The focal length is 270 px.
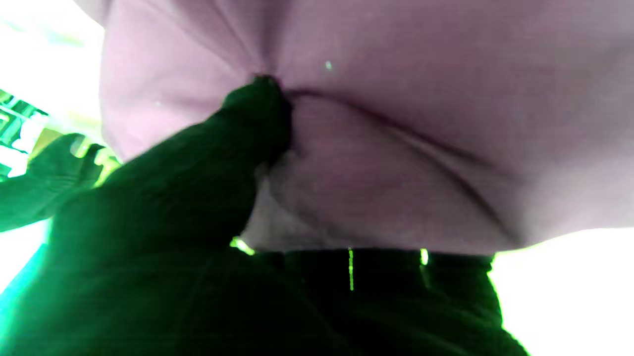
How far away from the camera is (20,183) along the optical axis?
17.9cm

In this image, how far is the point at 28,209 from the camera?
17.9 centimetres

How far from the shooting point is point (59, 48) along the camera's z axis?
23.9cm

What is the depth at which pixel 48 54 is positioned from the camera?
26.5cm

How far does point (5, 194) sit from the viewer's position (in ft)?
0.579

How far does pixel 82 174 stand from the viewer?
7.35 inches

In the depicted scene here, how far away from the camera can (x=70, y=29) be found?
198mm

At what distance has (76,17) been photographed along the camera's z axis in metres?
0.181

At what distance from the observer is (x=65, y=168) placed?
0.601ft
